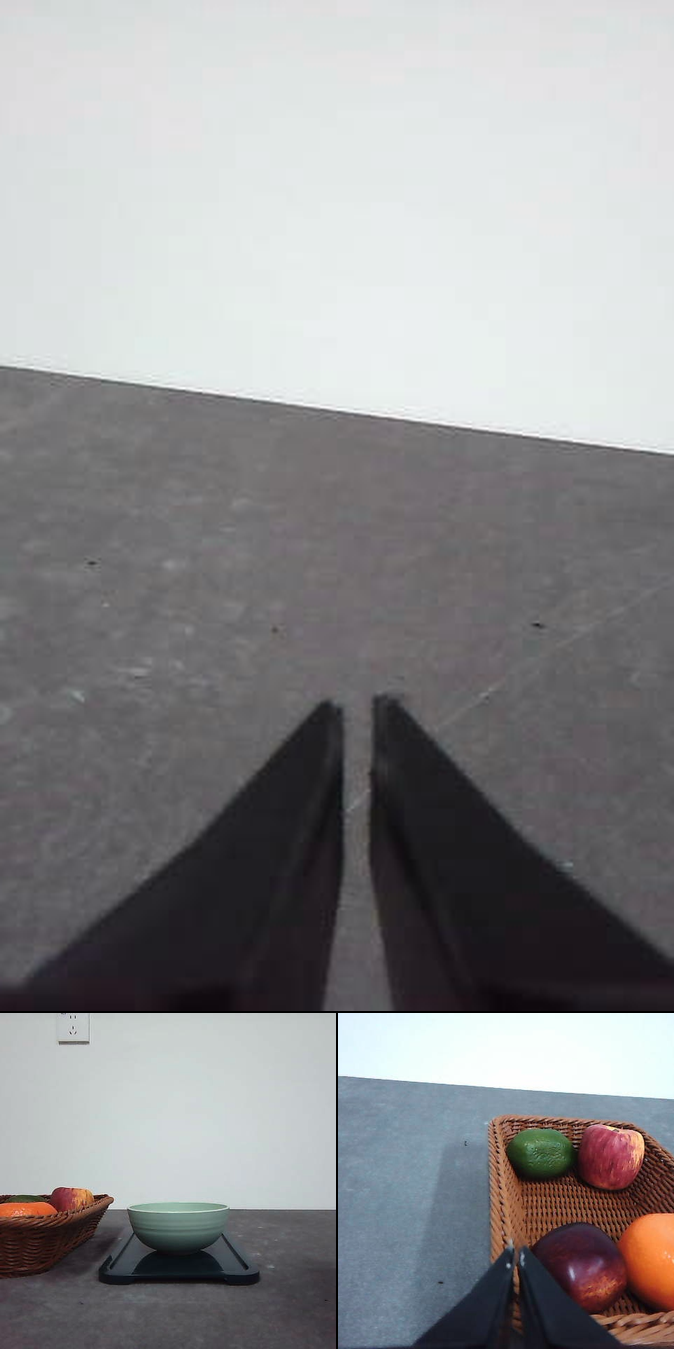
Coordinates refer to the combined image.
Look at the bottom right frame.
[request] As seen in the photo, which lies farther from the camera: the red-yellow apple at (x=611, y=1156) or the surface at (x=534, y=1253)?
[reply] The red-yellow apple at (x=611, y=1156), it's more distant.
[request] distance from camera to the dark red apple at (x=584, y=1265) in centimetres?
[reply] Roughly 19.1 cm.
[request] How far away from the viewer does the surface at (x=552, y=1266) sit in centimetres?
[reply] Roughly 19.5 cm.
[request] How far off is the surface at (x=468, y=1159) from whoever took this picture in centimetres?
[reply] Maybe 42.0 cm.
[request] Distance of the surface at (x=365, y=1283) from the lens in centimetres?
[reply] Its depth is about 24.8 cm.
